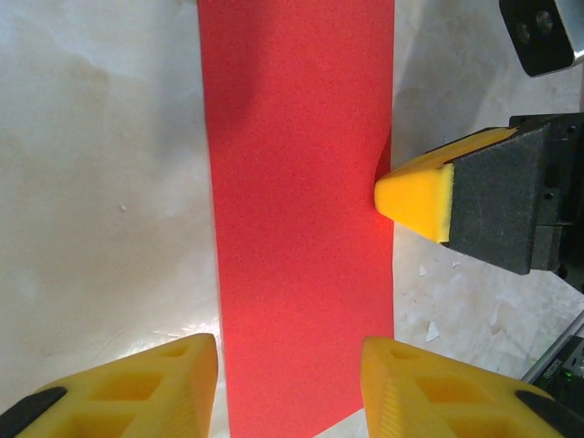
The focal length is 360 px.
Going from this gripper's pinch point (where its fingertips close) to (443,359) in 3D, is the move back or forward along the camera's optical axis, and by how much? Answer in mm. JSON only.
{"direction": "back", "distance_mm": 18}

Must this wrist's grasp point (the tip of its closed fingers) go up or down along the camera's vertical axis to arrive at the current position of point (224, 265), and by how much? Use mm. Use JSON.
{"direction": "up", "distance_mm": 19}

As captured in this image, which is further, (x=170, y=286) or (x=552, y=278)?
(x=552, y=278)

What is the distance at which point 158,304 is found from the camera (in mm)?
114

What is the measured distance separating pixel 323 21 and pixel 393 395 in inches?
5.52

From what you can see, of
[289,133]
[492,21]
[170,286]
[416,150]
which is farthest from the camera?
[492,21]

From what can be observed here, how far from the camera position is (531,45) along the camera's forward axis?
0.159m

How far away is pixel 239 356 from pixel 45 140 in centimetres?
9.4

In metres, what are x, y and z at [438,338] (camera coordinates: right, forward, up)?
(0.096, 0.225, -0.073)

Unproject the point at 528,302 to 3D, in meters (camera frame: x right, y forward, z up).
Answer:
(0.221, 0.323, -0.073)

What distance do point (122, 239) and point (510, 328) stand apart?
1.045 ft

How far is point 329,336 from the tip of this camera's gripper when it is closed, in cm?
7.4

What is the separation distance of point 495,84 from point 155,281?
0.850ft

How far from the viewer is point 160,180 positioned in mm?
111

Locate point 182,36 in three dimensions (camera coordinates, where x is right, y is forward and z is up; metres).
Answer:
(-0.033, 0.112, 0.058)

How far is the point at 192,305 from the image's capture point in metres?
0.121

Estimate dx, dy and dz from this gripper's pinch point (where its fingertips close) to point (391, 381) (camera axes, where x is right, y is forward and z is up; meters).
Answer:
(0.020, -0.025, 0.003)

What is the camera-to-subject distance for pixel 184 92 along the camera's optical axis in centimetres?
11.4

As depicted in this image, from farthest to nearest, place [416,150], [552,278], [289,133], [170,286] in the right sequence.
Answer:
[552,278], [416,150], [289,133], [170,286]

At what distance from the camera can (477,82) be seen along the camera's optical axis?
232 mm

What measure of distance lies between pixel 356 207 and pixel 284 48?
7.5 centimetres

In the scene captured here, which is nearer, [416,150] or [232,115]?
[232,115]

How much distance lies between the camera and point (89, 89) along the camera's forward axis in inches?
3.83

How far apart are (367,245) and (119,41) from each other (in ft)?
0.426

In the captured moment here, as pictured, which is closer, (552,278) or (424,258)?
(424,258)

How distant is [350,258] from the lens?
168 millimetres

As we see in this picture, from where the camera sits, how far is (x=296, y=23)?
0.453 ft
